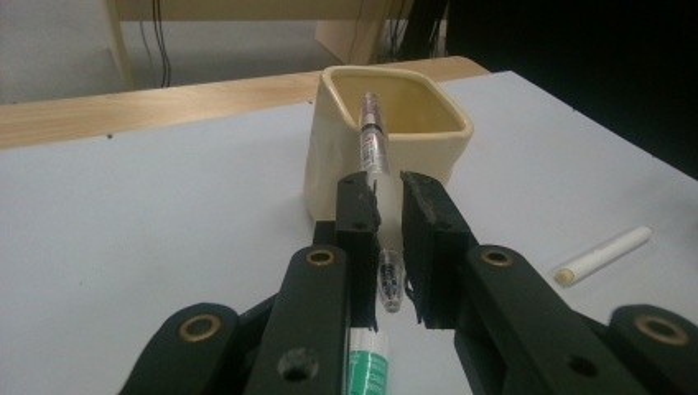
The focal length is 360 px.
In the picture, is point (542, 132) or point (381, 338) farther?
point (542, 132)

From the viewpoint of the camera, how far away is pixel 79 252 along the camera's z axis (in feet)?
0.734

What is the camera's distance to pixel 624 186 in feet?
1.367

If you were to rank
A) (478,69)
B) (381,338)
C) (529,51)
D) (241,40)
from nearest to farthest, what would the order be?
(381,338) < (478,69) < (529,51) < (241,40)

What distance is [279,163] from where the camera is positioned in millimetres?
323

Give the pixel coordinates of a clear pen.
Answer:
[372, 140]

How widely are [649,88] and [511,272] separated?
31.52 inches

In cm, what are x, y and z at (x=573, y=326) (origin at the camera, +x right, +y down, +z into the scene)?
(3.5, 2.0, 5.5)

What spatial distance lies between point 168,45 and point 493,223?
6.501ft

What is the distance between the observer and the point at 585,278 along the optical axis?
29.6cm

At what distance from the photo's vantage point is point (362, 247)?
7.9 cm

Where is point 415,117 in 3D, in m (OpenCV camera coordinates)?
(0.049, -0.059, 0.261)

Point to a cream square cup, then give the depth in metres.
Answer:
(395,137), 0.188 metres

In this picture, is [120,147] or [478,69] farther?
[478,69]

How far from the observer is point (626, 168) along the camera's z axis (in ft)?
1.479

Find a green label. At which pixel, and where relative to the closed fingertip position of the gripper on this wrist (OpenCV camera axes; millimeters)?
(367, 371), offset (0, 87, 71)

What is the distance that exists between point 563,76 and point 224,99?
2.384ft

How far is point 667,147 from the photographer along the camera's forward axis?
2.061 ft

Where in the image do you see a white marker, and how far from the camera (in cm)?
(603, 254), 31.1 cm

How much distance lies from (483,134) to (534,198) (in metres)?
0.110

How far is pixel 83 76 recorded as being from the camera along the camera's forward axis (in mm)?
1511
